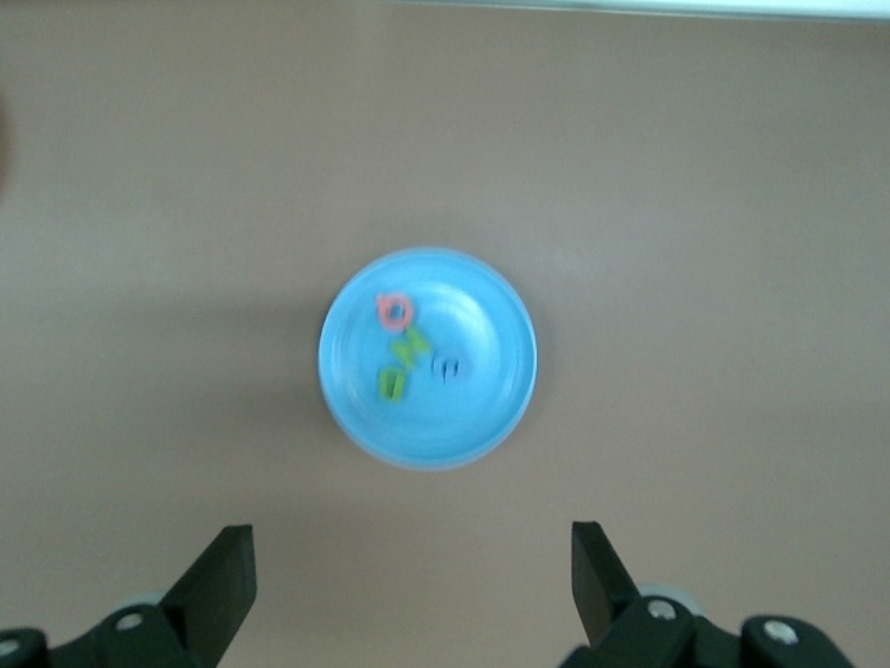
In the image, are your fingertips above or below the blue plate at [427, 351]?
below

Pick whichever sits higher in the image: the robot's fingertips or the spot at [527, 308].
the spot at [527, 308]

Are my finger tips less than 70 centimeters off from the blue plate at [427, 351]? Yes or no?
yes

